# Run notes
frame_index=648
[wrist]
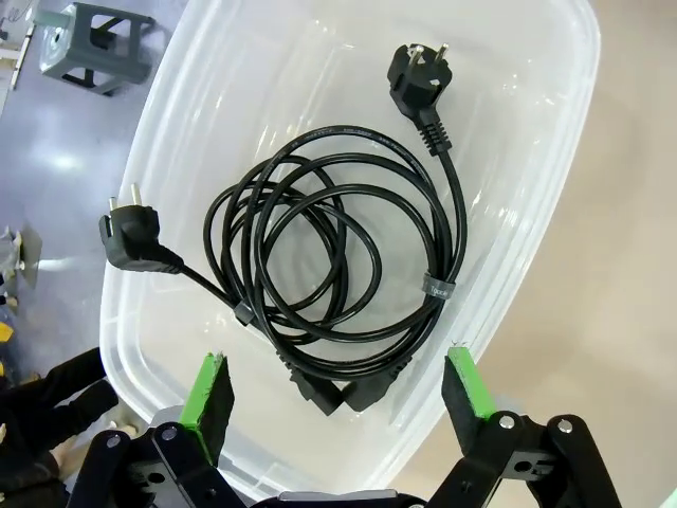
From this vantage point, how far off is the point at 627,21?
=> 18.9 centimeters
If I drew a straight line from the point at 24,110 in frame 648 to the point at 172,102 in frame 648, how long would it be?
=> 265.5 centimeters
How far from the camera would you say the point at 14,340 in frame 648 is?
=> 218.7 centimeters
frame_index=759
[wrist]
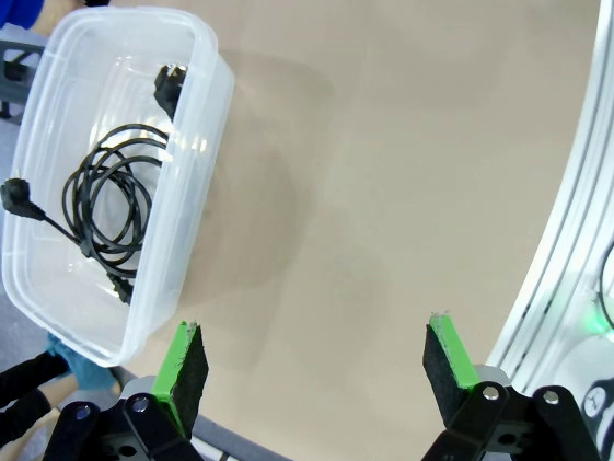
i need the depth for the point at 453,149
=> 36.0 centimeters
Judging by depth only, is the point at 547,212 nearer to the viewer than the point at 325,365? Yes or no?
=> Yes
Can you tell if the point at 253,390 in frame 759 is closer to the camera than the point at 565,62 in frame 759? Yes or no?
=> No
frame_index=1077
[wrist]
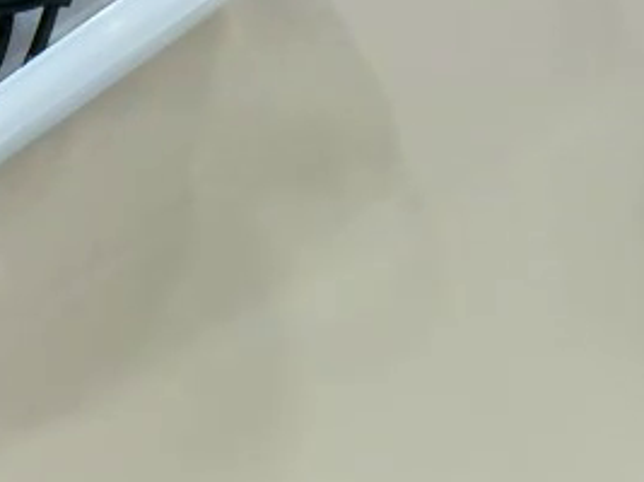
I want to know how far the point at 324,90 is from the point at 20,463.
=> 21.3 centimeters
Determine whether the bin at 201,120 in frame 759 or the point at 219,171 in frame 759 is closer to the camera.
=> The bin at 201,120 in frame 759
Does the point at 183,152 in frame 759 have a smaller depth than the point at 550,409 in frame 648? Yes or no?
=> No
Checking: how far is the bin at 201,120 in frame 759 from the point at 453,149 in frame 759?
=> 23.8 centimeters
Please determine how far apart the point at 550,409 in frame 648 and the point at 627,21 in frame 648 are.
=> 31.4 centimeters
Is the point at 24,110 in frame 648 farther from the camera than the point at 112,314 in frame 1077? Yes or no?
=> Yes
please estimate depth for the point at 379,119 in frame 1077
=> 37.9 centimeters
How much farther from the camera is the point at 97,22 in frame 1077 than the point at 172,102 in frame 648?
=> 5.9 centimeters
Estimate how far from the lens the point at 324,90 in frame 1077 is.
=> 37.8 centimeters
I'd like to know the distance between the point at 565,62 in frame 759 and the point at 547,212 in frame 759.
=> 16.0 centimeters
